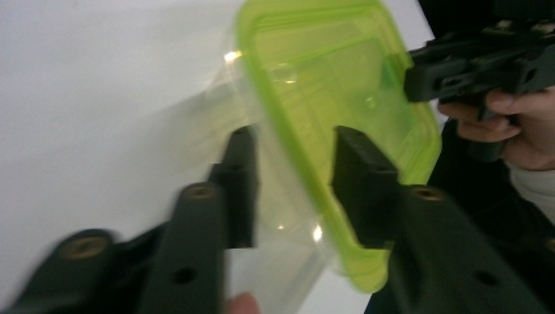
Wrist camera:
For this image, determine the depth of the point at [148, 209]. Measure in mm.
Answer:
104 mm
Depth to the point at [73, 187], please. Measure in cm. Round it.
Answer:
9 cm
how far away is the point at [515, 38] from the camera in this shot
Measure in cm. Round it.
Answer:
20 cm
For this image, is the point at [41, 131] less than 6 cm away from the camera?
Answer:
No
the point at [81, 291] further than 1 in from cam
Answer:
Yes
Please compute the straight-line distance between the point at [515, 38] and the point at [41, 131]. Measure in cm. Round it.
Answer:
27 cm
